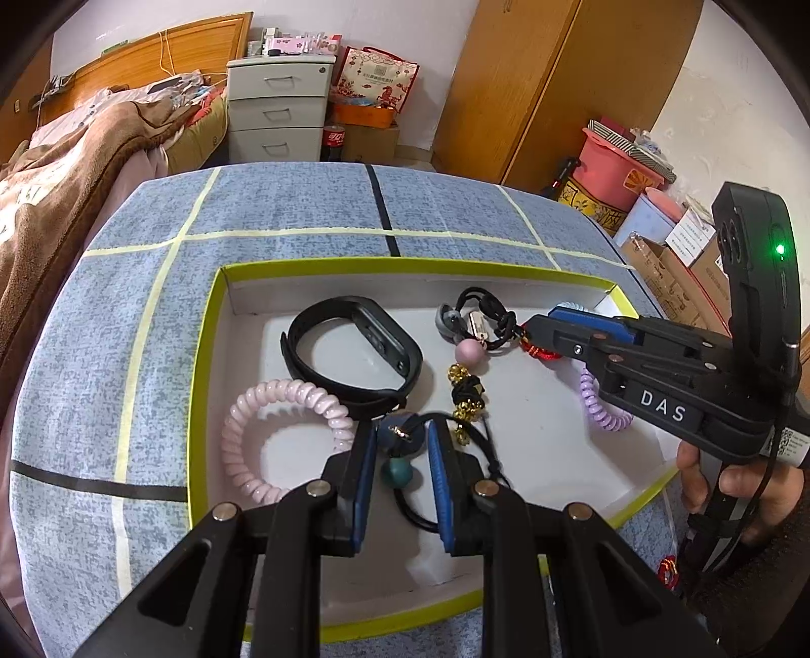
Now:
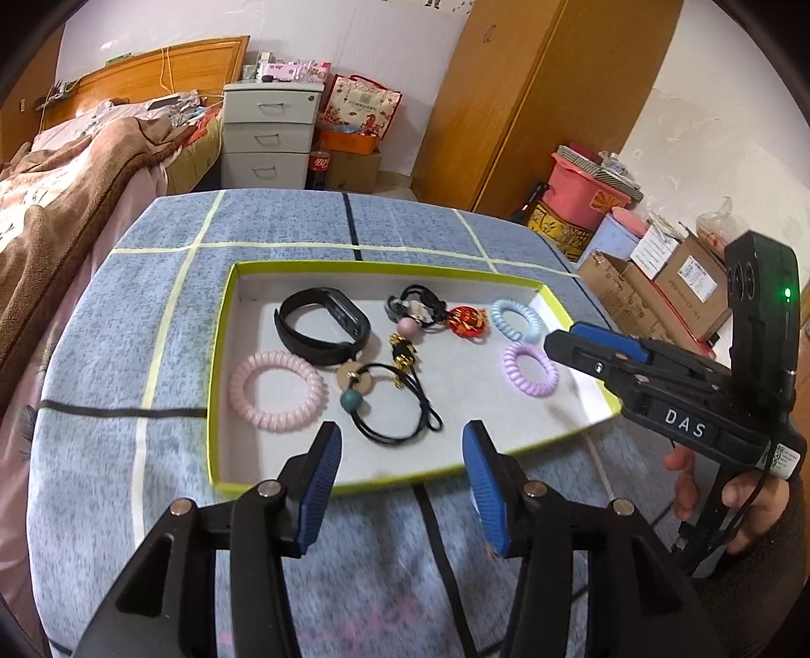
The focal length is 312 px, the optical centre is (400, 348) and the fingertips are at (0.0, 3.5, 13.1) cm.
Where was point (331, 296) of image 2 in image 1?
[363, 309]
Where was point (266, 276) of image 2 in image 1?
[267, 281]
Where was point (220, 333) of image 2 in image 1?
[201, 370]
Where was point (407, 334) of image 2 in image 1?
[471, 364]
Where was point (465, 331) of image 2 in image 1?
[538, 352]
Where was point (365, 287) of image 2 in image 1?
[406, 292]
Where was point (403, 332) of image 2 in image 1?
[465, 360]
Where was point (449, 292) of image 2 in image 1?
[514, 296]
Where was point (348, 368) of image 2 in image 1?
[392, 421]
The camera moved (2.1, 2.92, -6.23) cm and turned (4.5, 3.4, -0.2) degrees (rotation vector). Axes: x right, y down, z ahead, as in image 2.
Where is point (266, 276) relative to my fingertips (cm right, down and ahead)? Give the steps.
In image 1: (267, 281)
Lens distortion: too large to triangulate
Depth ≈ 20.0 cm
Right of the camera ≈ -9.4 cm
Down from the camera ≈ -5.0 cm
From the fingertips = (right, down, depth) - fingertips = (-9.4, -5.0, 20.0) - (0.0, 3.5, 13.1) = (-9.4, -8.5, 6.9) cm
If I closed now, would that point be between the fingertips? no
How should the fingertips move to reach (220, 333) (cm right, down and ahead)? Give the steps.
In image 1: (201, 370)
Lens distortion: too large to triangulate
Depth ≈ 15.3 cm
Right of the camera ≈ -10.0 cm
Down from the camera ≈ -0.8 cm
From the fingertips = (right, down, depth) - fingertips = (-10.0, -0.8, 15.3) - (0.0, 3.5, 13.1) = (-10.0, -4.3, 2.2) cm
If I closed now, would that point be between the fingertips? no
